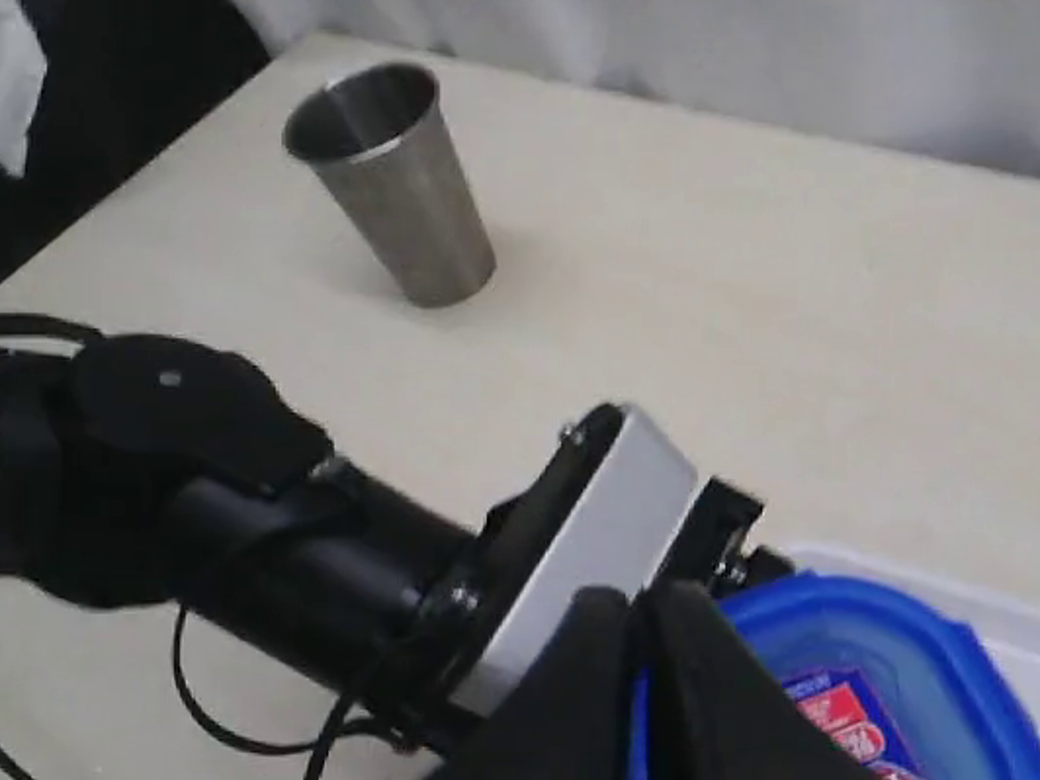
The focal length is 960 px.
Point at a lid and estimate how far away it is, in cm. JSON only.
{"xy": [921, 685], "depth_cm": 21.4}
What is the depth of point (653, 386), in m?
0.516
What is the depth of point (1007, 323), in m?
0.486
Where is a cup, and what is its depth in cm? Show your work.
Location: (399, 180)
Endpoints: (348, 78), (424, 306)
Size in the image = √((424 - 348)² + (306 - 78)²) = 240 px
Real size ≈ 13.5 cm
Distance = focal length · real size / size in the image = 960 · 13.5 / 240 = 54.0 cm
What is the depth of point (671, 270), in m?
0.568
